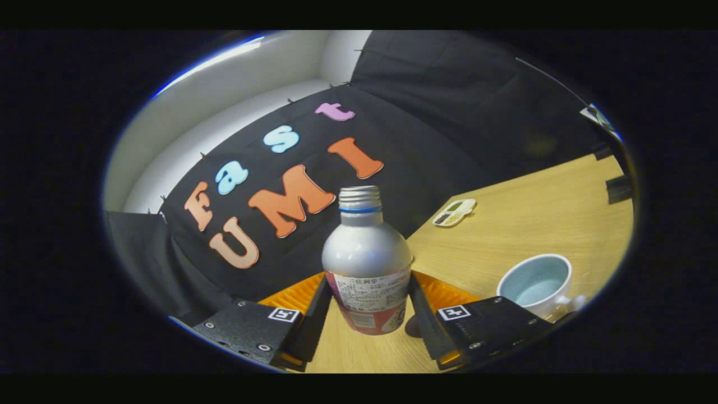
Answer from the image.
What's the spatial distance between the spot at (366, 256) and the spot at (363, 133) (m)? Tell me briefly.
Around 0.770 metres, point to point.
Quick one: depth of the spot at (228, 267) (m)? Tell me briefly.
Its depth is about 0.639 metres.
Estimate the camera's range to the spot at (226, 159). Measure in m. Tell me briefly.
Approximately 0.687 metres.
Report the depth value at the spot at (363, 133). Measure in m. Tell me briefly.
Its depth is about 0.750 metres.
